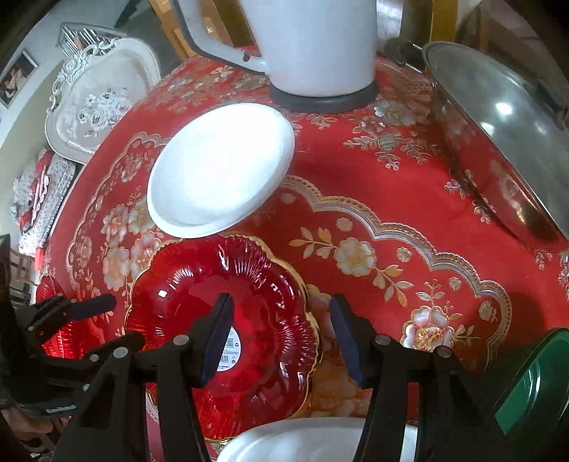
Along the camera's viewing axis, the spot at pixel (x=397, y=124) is 183 millimeters out.
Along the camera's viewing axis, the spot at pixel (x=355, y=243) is 156 millimeters out.
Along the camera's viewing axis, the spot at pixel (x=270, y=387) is 132 millimeters out.
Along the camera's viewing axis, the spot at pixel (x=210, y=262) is 162 millimeters out.
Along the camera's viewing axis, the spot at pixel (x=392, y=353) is 66 millimeters out.
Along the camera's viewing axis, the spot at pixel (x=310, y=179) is 182 millimeters out.
